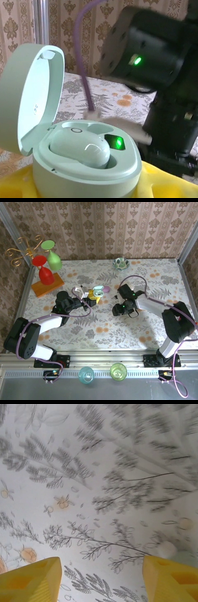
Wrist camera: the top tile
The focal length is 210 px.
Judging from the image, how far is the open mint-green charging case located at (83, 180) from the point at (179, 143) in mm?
about 175 mm
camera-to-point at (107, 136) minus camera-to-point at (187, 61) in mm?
about -111 mm
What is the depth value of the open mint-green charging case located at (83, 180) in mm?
about 64 mm
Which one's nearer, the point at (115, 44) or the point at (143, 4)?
the point at (115, 44)
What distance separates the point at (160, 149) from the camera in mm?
about 219 mm
